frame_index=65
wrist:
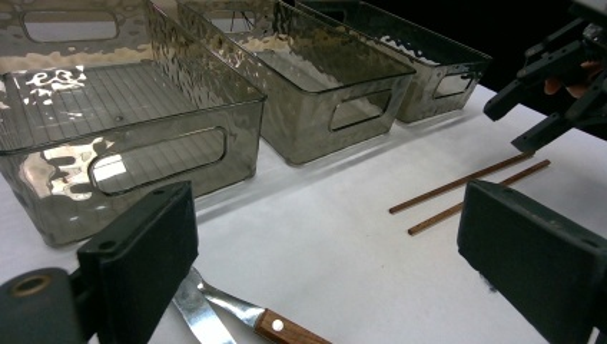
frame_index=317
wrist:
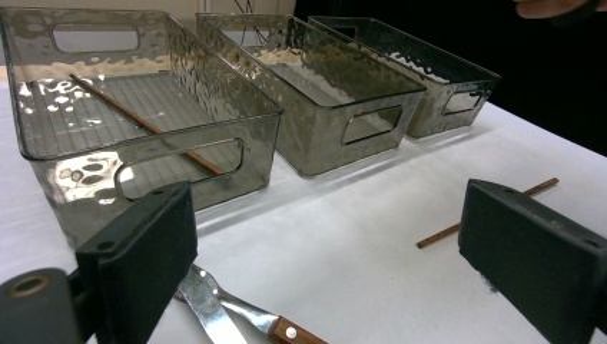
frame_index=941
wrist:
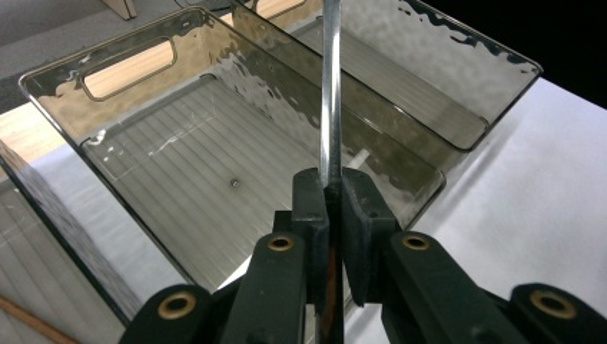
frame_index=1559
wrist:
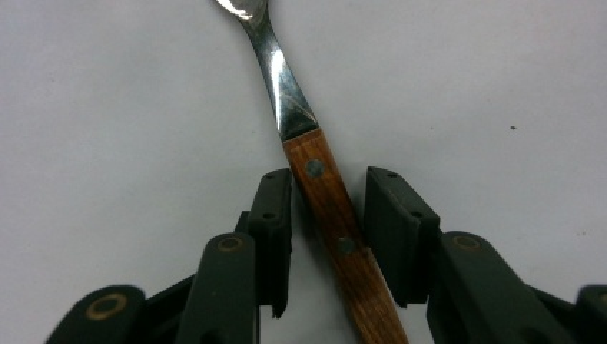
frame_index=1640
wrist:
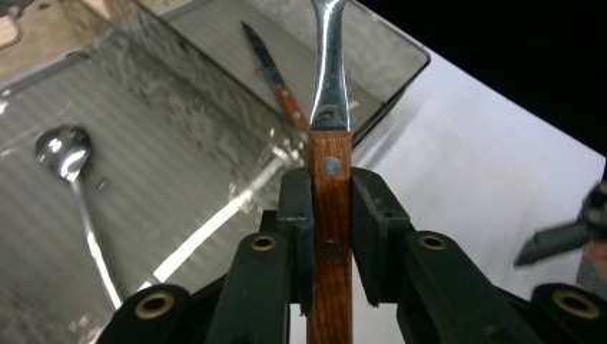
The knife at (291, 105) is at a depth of 303 mm.
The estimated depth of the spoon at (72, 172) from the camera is 237 mm.
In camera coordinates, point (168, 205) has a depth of 242 mm.
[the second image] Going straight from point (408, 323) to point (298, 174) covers 157 mm.
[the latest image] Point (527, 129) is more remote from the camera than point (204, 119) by 129 mm.
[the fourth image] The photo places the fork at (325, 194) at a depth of 91 mm.
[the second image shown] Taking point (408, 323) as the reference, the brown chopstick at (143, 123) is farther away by 108 mm.
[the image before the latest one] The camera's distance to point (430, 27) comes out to 103 mm.
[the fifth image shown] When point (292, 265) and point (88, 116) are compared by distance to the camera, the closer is point (292, 265).
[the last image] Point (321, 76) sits 90 mm from the camera.
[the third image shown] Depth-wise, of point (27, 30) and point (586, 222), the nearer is point (586, 222).
